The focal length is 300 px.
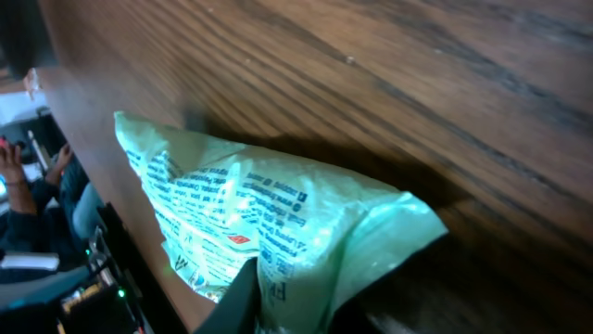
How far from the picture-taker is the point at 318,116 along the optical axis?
0.262ft

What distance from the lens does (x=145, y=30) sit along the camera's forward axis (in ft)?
0.464

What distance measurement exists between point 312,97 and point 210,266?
0.077m

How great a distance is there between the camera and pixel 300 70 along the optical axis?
0.258 feet

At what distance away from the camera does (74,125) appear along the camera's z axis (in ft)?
1.440

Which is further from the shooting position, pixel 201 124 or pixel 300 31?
pixel 201 124

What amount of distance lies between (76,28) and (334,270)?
285 millimetres

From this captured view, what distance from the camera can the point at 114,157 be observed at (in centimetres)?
30.3

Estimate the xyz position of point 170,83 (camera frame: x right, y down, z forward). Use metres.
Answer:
(-0.058, -0.039, 0.141)

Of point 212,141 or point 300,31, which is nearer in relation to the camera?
point 300,31

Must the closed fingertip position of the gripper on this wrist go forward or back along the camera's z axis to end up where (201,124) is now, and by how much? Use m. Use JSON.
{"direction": "forward", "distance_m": 0.037}

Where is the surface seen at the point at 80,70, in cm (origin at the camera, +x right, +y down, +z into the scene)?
(-20.4, -9.0, 28.4)

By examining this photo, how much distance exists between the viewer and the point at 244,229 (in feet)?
0.285

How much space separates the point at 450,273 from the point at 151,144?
0.326 ft

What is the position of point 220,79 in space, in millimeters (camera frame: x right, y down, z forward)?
(-26, -31, 108)

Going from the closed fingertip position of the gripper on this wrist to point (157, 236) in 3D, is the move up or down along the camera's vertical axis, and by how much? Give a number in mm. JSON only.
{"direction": "down", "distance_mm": 31}

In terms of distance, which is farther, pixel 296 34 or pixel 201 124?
pixel 201 124

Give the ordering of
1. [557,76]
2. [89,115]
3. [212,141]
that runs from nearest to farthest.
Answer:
1. [557,76]
2. [212,141]
3. [89,115]

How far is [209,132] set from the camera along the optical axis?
0.128 metres

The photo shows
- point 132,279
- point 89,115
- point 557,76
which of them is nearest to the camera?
point 557,76

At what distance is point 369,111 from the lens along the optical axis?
0.068 m

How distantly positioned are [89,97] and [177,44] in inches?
9.04

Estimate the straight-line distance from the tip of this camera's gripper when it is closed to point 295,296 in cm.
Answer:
2.5

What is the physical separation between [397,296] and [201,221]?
0.208 ft

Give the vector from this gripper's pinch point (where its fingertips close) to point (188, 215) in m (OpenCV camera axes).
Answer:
(-0.035, -0.018, 0.007)

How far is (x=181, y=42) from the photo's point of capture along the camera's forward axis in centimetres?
12.1

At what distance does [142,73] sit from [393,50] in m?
0.150
